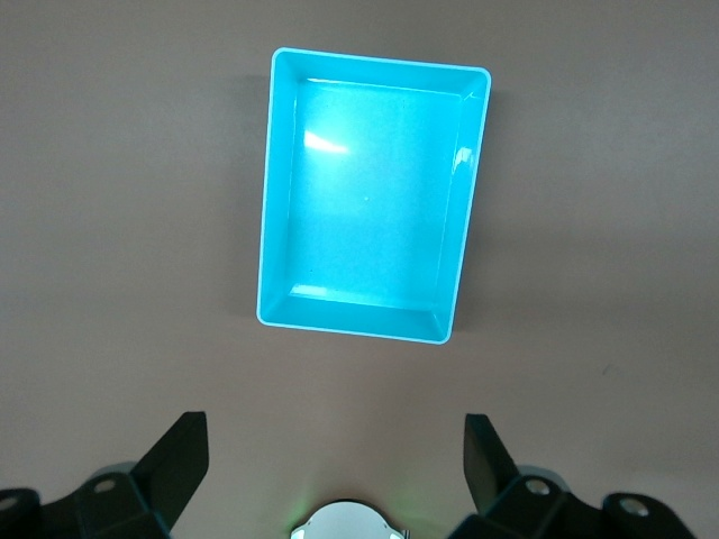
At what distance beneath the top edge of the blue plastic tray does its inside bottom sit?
About 9.8 centimeters

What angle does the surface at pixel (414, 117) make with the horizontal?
About 1 degree

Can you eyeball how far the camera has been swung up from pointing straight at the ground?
About 13 degrees

